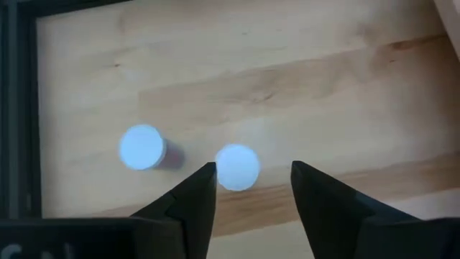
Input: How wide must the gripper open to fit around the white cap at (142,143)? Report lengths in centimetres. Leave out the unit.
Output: 2.7
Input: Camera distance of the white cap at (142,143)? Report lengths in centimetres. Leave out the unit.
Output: 13.2
